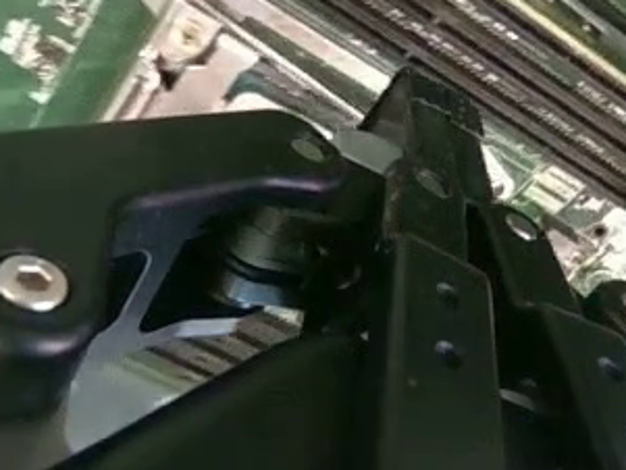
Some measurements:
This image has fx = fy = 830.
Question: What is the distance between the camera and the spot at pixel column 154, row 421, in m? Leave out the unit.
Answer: 0.074

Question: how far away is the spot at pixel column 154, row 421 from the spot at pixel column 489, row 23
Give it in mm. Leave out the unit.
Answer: 129

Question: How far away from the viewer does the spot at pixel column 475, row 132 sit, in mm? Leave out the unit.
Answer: 151

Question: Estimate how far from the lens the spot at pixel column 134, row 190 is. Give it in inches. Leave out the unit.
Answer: 3.6

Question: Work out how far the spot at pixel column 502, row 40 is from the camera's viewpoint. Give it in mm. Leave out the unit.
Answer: 177

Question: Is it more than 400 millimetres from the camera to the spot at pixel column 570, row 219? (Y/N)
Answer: N.

